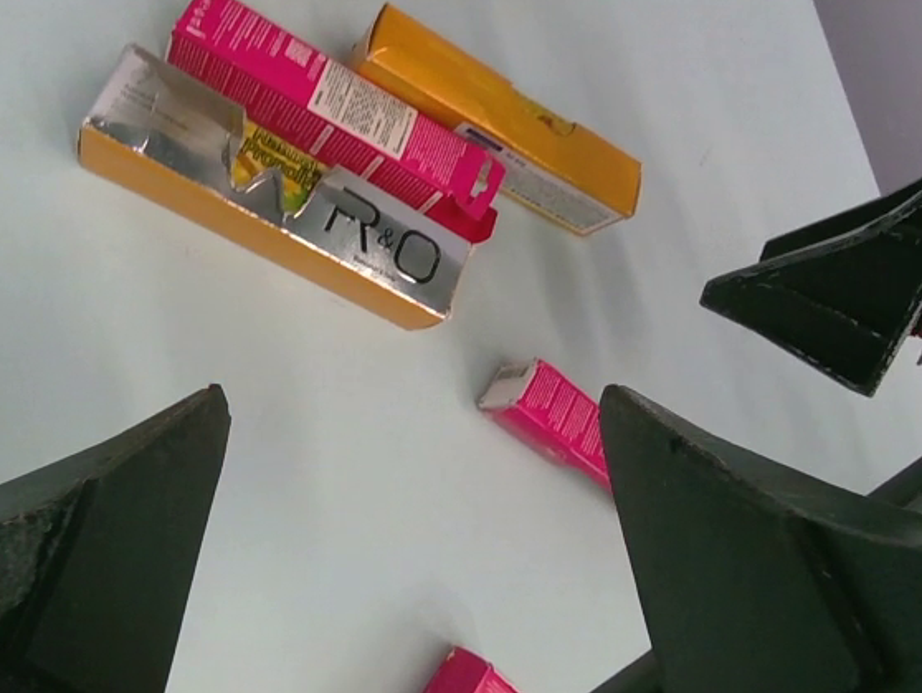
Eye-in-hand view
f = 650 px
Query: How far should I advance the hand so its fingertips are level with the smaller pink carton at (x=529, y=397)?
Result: Approximately 11.0 centimetres
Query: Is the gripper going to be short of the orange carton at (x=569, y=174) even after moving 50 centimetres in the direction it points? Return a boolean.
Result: False
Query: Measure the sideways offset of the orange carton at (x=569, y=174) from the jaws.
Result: 9.0 centimetres to the right
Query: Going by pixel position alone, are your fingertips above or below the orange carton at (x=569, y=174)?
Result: Below
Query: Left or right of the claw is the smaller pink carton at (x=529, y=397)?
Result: Right
